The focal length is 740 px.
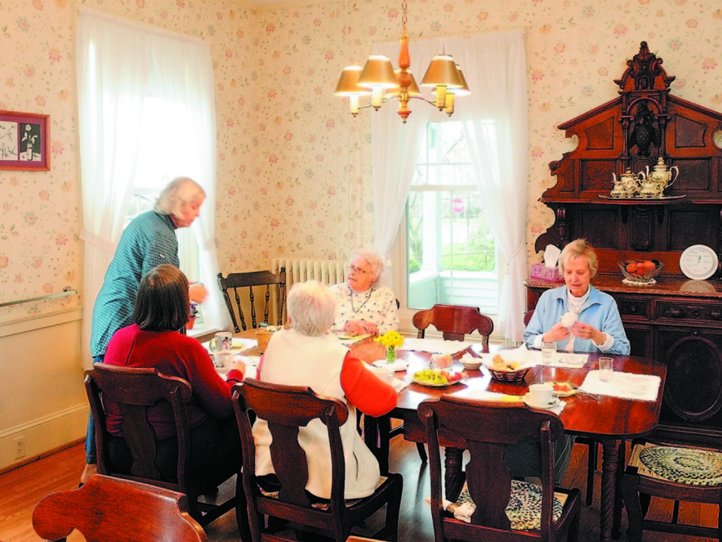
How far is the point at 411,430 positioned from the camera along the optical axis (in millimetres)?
2612

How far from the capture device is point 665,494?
2585 mm

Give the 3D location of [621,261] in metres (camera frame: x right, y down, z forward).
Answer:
(1.64, -0.06, 4.60)

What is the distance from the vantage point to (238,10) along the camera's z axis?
5423mm

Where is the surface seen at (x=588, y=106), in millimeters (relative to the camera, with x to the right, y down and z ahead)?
(1461, -1054, 4697)

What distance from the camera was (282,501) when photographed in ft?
8.26

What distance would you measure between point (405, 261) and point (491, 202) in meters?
0.81

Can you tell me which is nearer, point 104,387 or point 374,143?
point 104,387

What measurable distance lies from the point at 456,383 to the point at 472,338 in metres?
2.35

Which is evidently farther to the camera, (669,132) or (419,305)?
(419,305)

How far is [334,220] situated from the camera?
560 cm

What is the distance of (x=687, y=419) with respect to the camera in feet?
13.6

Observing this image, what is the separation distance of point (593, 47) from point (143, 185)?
119 inches

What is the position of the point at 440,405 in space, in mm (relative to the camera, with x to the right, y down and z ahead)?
(235, 396, 2170)

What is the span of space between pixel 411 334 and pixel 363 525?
236 centimetres

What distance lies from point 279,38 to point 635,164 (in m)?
2.80

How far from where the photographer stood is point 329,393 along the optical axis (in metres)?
2.50

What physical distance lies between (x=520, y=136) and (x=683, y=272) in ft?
4.38

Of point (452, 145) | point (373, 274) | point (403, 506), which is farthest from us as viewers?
point (452, 145)

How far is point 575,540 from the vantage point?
103 inches

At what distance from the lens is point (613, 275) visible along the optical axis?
4.61 m

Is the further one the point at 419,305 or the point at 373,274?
the point at 419,305

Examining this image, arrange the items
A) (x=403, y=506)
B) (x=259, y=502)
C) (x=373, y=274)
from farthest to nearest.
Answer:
(x=373, y=274), (x=403, y=506), (x=259, y=502)
